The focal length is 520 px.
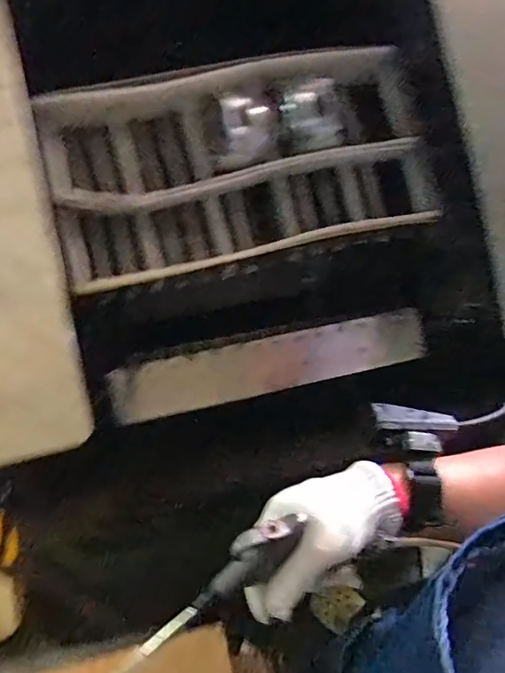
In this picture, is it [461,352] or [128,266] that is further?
[461,352]

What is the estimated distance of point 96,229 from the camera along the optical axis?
58.8 cm

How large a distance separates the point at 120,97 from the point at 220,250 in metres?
0.202

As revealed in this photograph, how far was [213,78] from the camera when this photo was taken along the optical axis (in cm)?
58.2

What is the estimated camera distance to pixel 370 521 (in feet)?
1.257

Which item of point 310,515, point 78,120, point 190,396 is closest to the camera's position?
point 310,515

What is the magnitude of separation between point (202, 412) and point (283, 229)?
0.841 feet

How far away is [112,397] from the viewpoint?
65.8 cm

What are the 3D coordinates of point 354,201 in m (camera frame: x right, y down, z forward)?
(0.132, -0.174, 0.675)

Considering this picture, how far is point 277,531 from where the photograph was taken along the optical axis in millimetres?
368

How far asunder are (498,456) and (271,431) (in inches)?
13.22

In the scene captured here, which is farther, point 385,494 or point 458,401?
point 458,401

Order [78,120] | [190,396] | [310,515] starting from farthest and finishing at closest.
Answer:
[190,396] > [78,120] > [310,515]

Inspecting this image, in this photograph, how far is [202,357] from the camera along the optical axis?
0.683 meters

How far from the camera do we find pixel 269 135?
1.984ft

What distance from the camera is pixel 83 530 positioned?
0.678 m

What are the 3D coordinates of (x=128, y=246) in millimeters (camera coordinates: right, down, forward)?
(-141, -103, 600)

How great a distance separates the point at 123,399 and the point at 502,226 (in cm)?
54.4

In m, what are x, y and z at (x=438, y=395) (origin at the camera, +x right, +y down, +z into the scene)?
(0.254, 0.080, 0.713)

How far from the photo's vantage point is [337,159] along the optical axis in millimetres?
615

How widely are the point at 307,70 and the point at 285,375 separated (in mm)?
377

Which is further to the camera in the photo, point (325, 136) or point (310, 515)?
point (325, 136)

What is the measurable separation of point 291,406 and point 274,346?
0.087 m
